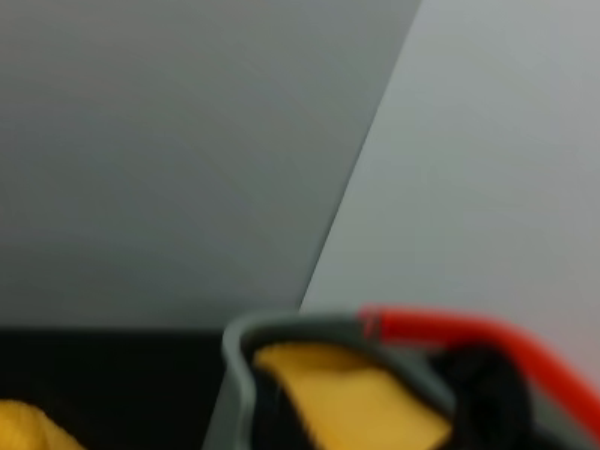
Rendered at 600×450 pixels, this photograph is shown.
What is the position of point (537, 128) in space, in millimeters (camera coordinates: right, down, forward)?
(177, -72, 684)

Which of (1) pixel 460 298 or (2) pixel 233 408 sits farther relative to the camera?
(1) pixel 460 298

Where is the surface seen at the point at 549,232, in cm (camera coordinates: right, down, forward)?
(18.3, 0.5, 67.6)

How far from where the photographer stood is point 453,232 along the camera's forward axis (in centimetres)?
75.4

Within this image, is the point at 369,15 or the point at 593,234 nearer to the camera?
the point at 593,234

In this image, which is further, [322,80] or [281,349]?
[322,80]

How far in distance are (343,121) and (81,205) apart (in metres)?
0.246

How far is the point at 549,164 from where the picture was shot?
0.675 metres

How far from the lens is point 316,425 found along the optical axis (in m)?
0.516

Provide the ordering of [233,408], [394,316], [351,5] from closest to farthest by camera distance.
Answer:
[233,408]
[394,316]
[351,5]

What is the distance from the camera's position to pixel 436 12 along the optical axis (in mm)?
767

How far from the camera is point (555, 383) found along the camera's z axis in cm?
66.8

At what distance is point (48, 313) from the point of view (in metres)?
0.828

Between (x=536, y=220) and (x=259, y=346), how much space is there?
0.251 meters

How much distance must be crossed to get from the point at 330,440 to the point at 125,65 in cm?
36.8

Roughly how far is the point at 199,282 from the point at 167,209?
0.300 ft

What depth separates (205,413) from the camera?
32.24 inches

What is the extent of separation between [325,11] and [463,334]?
0.292 metres

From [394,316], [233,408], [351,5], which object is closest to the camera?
[233,408]

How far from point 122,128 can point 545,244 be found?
35.3cm

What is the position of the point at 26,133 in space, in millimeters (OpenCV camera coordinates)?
(-222, -74, 734)

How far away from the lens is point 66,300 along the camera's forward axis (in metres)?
0.829

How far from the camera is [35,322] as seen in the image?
0.825 m
